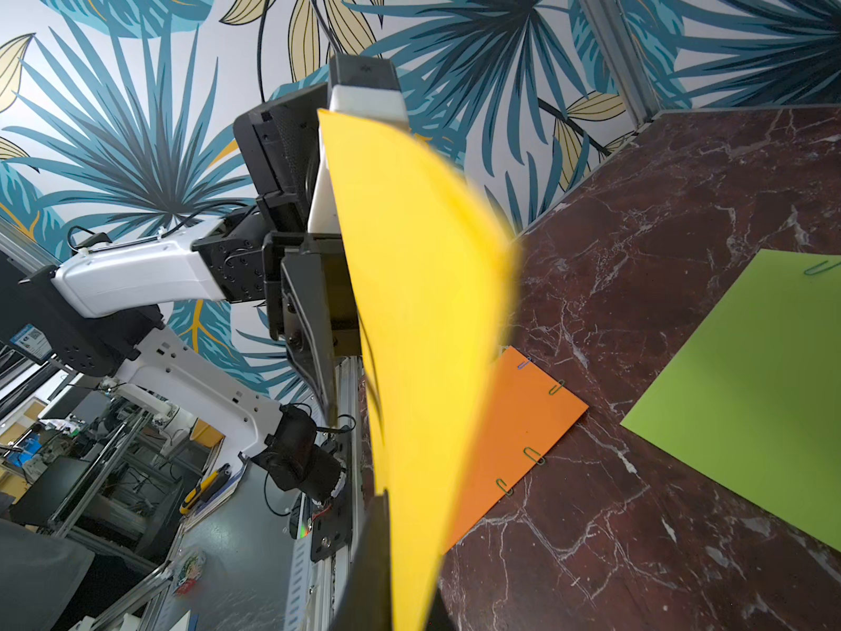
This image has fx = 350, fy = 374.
- What is the forward (approach-axis) distance from the jaw tips to the orange document at x=534, y=410? Give it in inches. Return JSON.
- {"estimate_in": 10.0}
- How far is the lime green document at x=772, y=404 from my fingertips? Give it in inches. Return JSON.
- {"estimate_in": 13.3}
- In order to align with the orange document at x=534, y=410, should the arm translate left or right? Return JSON.
- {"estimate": "right"}
